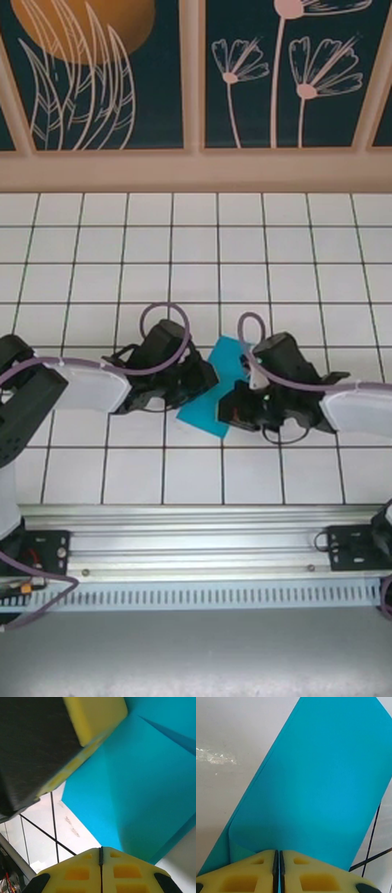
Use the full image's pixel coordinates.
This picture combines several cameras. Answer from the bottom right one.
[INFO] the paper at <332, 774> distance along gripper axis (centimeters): 3.7
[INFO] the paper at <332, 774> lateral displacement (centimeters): right: 2.8
